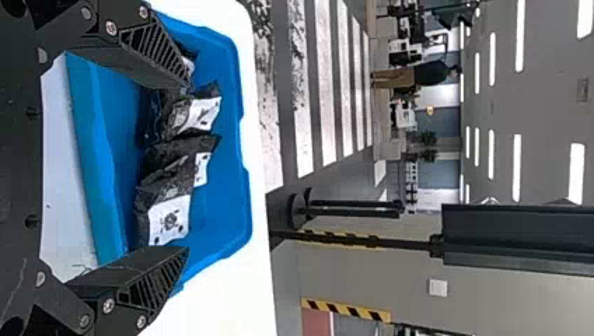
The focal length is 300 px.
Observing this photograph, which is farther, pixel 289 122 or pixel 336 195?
pixel 336 195

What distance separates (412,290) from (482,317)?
49.8 cm

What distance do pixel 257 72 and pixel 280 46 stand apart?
0.492m

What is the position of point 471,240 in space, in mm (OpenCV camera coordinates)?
(883, 373, 1529)

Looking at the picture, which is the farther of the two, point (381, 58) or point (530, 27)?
point (381, 58)

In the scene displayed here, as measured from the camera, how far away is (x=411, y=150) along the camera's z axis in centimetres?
1119.7

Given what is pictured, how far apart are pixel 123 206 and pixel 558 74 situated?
517.8 centimetres

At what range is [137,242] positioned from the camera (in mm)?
376

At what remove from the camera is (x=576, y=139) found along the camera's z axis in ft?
11.303

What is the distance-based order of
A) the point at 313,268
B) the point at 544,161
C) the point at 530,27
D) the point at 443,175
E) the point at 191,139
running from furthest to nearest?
the point at 443,175, the point at 530,27, the point at 544,161, the point at 313,268, the point at 191,139

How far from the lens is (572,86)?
3547 mm

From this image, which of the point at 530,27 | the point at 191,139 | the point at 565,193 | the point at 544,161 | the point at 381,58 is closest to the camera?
the point at 191,139

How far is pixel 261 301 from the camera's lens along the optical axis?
2.192 ft

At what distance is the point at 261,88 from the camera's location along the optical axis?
219.6 cm

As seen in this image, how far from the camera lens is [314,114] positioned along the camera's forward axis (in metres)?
3.215

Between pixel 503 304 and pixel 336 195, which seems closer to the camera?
pixel 503 304

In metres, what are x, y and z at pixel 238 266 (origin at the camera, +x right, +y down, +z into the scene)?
(-0.115, 0.196, 0.594)

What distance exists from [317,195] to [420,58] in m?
8.006

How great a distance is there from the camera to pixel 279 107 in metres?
2.467

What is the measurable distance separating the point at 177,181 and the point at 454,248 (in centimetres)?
153.5

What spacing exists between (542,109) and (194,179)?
214.01 inches

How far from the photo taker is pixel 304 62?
2.960m

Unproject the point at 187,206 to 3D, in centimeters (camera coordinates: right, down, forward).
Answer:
(-14.6, 5.2, 40.0)
